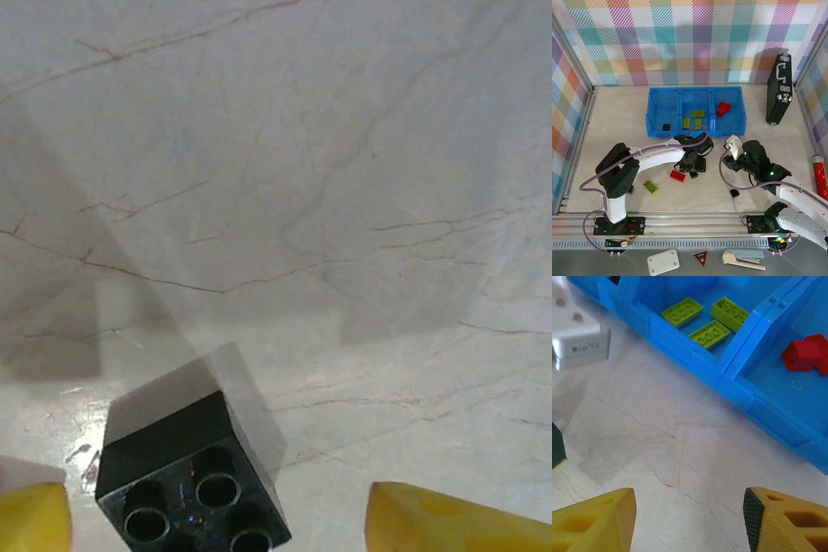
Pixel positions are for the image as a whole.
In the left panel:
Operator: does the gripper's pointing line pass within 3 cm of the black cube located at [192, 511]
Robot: Yes.
